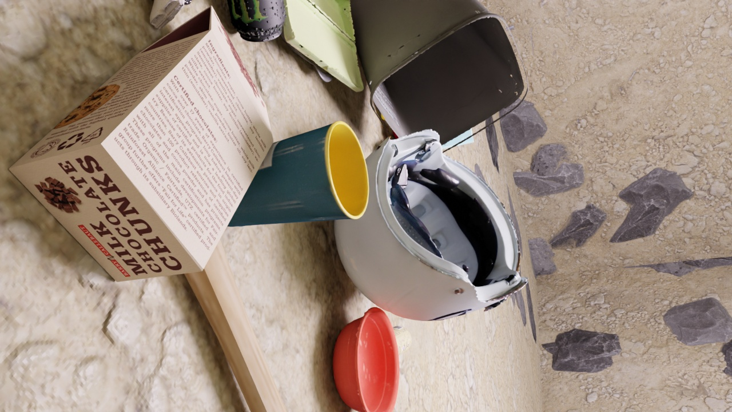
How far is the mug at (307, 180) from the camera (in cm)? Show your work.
Edges: (239, 204), (366, 204)
Real size: about 10.6 cm
Size in pixels = 366 - 239 = 127 px
Focal length: about 520 px
Distance from the camera = focal length * real size / size in pixels = 520 * 10.6 / 127 = 43.4 cm
